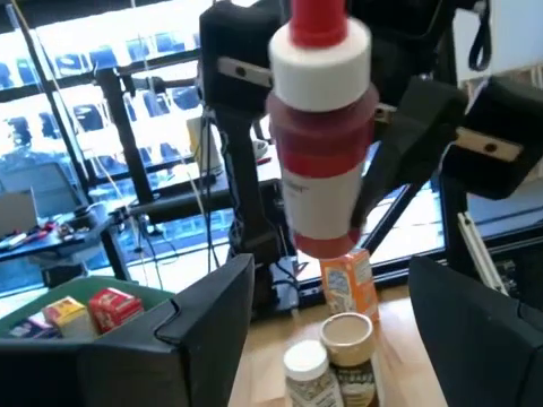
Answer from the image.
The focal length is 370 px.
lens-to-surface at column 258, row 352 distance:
56.8 cm
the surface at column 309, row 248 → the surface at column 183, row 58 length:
324.0 cm
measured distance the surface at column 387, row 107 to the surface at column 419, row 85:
2.2 cm
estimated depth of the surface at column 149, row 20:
298.3 cm
